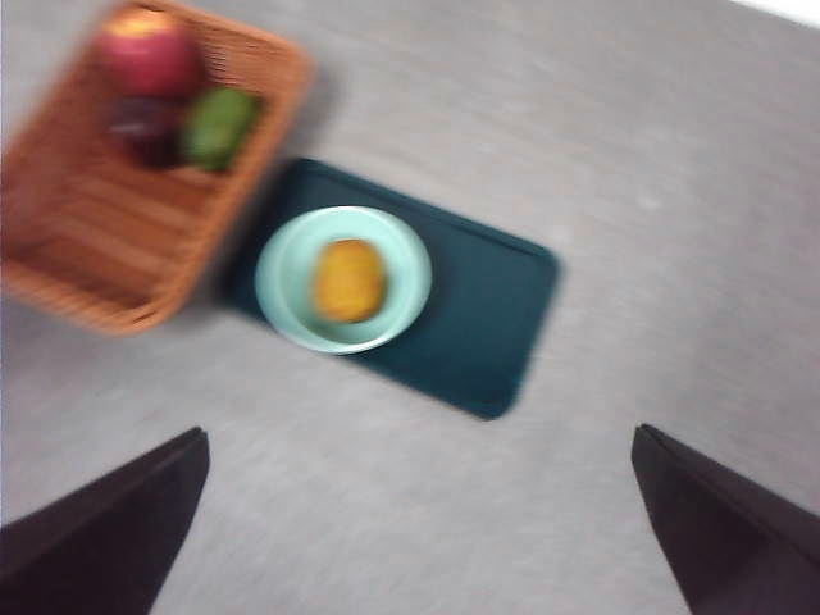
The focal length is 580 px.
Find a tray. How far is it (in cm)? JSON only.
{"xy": [465, 351], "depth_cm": 47.7}
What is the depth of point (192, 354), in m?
0.48
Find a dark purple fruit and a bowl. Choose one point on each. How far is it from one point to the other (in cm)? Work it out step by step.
Dark purple fruit: at (144, 127), depth ≈ 47.0 cm
Bowl: at (288, 259), depth ≈ 46.0 cm
Gap in the image plane ≈ 16.0 cm
Depth gap = 47.0 - 46.0 = 1.0 cm
Straight-line distance = √(gap in the image plane² + depth gap²) = √(16.0² + 1.0²) = 16.0 cm
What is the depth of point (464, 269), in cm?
50.3
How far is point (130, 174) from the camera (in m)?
0.52
